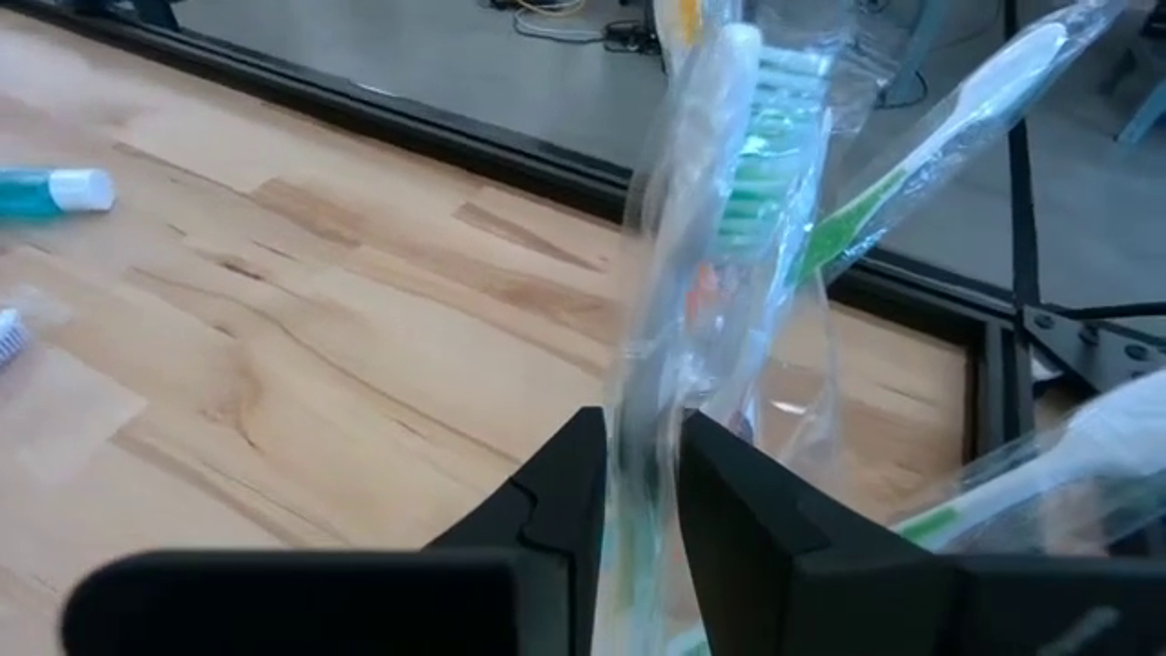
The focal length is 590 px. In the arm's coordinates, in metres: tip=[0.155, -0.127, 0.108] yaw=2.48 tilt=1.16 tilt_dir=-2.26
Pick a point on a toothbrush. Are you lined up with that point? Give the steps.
Toothbrush: at (997, 88)
Where the gripper would land, going straight down: below the picture
Gap right in the picture ~ 0.113 m
Gap up in the picture ~ 0.112 m
Picture right, in the arm's axes = (cos(yaw), sin(yaw)) = (cos(2.48), sin(2.48)) = (-0.789, 0.614)
Picture up, in the arm's axes = (-sin(yaw), cos(yaw)) = (-0.614, -0.789)
Move = gap right * picture right + gap up * picture up = 0.113 * (-0.789, 0.614) + 0.112 * (-0.614, -0.789) = (-0.158, -0.019) m
Target = tip + move = (0.155, -0.127) + (-0.158, -0.019) = (-0.003, -0.146) m
Length of the move = sqrt((-0.158)**2 + (-0.019)**2) = 0.159 m
Lined up (within 0.02 m)? 0.159 >= 0.02, so no
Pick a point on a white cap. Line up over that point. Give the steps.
White cap: at (82, 192)
Where the gripper would land, going straight down: below the picture
Gap right in the picture ~ -0.284 m
Gap up in the picture ~ 0.222 m
Picture right, in the arm's axes = (cos(yaw), sin(yaw)) = (cos(2.48), sin(2.48)) = (-0.789, 0.614)
Picture up, in the arm's axes = (-sin(yaw), cos(yaw)) = (-0.614, -0.789)
Move = gap right * picture right + gap up * picture up = -0.284 * (-0.789, 0.614) + 0.222 * (-0.614, -0.789) = (0.088, -0.350) m
Target = tip + move = (0.155, -0.127) + (0.088, -0.350) = (0.243, -0.477) m
Length of the move = sqrt(0.088**2 + (-0.350)**2) = 0.361 m
Lined up before moving (within 0.02 m)? 0.361 >= 0.02, so no
